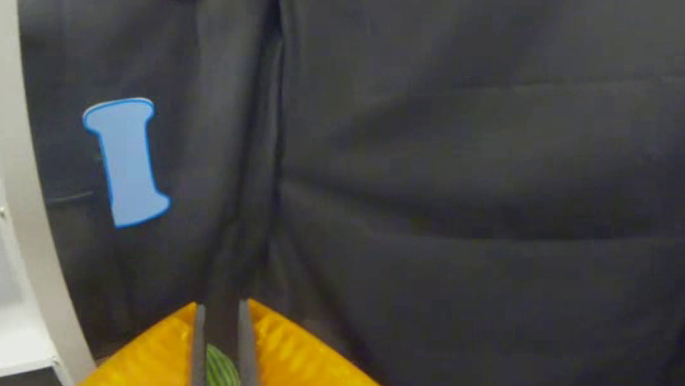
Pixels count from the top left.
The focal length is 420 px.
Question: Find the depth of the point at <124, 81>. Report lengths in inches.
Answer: 26.9 in.

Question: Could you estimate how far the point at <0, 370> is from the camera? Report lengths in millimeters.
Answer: 251 mm.

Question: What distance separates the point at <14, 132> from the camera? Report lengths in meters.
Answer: 0.101 m.

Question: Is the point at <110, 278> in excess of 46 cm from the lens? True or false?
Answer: True.

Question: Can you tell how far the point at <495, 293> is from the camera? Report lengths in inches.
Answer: 27.1 in.

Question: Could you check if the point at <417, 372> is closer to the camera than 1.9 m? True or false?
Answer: True.

